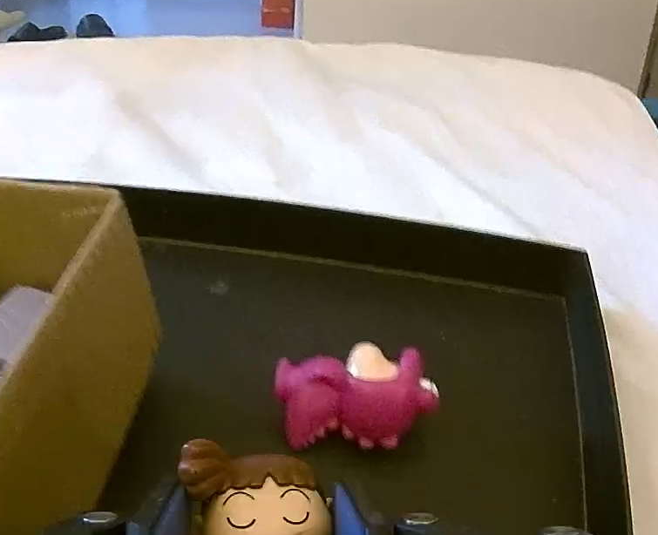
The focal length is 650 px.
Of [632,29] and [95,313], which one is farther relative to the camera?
[632,29]

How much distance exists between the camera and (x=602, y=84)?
0.655 m

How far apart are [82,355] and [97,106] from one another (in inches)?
16.15

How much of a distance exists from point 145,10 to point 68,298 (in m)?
2.546

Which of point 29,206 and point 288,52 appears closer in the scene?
point 29,206

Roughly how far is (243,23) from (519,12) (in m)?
1.101

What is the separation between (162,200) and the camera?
1.172ft

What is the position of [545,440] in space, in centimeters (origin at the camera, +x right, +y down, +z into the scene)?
(10.1, 7.7, 28.0)

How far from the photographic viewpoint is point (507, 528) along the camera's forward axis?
0.243 metres

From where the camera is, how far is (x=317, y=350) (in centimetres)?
31.3

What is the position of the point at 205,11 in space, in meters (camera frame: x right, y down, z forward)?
(-0.462, -1.012, 2.386)

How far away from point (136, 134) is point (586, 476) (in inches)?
16.36

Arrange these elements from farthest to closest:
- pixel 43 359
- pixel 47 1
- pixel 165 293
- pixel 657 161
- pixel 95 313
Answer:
pixel 47 1, pixel 657 161, pixel 165 293, pixel 95 313, pixel 43 359

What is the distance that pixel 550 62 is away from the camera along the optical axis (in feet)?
5.250

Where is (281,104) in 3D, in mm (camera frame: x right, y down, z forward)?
(-40, -143, 559)

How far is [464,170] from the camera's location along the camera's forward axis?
18.91 inches

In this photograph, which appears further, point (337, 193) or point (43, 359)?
point (337, 193)

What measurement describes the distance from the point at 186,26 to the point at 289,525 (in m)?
2.365

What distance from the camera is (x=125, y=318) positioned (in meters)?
0.232

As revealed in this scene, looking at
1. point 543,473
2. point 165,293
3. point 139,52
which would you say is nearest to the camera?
point 543,473

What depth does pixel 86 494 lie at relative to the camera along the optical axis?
8.05 inches

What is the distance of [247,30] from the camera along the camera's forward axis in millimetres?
2197

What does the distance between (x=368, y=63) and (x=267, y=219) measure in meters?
0.354
